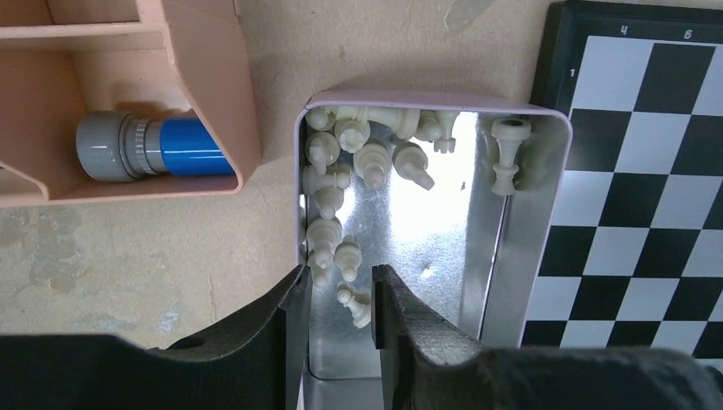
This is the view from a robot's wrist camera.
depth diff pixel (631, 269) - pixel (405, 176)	0.031 m
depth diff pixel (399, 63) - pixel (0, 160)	0.051 m
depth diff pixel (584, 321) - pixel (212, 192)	0.070 m
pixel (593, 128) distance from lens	0.187 m
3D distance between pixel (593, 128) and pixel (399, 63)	0.104 m
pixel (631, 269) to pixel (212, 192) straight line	0.236 m
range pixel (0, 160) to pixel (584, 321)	0.301 m
